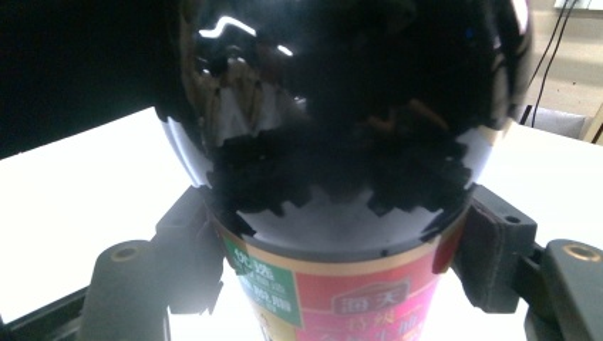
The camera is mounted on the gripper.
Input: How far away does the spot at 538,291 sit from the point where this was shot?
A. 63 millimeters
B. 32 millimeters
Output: A.
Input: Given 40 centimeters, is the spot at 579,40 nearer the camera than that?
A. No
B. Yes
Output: A.
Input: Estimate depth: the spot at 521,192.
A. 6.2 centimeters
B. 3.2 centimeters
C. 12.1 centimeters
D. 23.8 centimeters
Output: D.
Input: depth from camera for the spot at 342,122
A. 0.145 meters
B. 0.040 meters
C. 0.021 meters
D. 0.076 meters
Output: B.
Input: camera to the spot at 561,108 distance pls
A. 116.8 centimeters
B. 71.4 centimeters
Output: A.
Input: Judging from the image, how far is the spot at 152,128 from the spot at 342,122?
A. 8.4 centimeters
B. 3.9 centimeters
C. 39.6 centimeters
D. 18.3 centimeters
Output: C.
